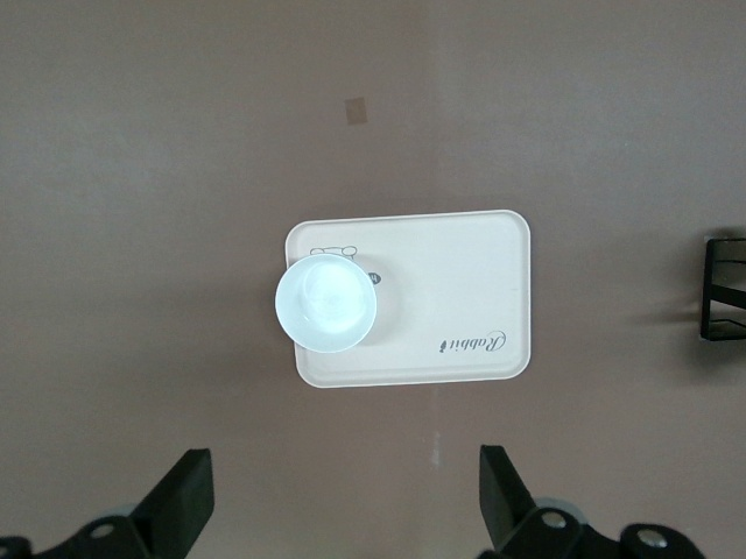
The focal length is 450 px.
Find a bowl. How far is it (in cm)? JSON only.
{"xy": [328, 303], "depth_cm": 57.1}
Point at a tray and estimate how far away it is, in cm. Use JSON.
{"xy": [466, 281], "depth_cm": 57.8}
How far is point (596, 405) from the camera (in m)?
0.60
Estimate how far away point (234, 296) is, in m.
0.59
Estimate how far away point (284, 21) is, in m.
0.53
